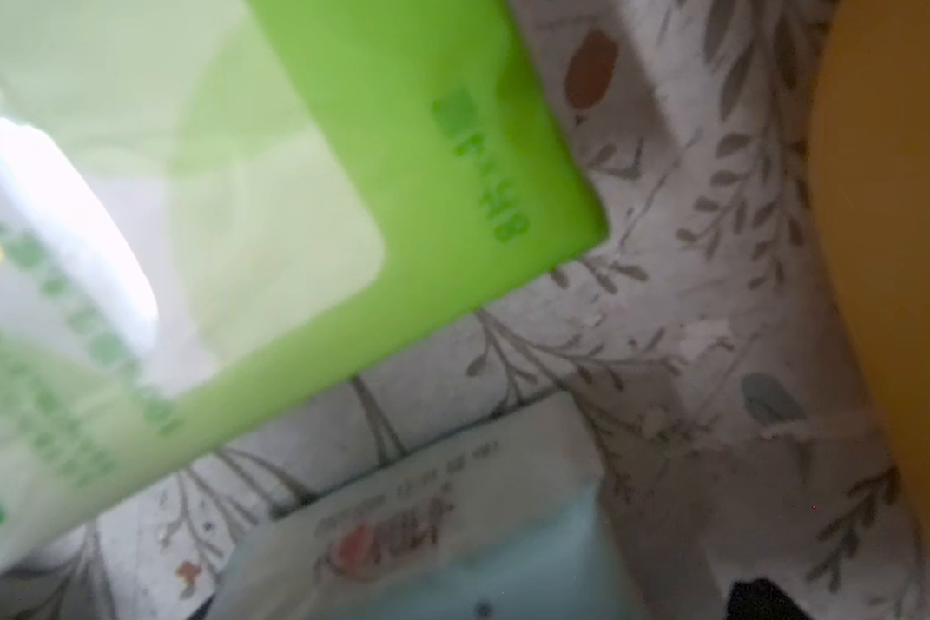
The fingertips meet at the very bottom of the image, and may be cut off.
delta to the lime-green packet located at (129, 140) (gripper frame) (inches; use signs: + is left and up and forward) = (1.2, 3.0, -0.6)
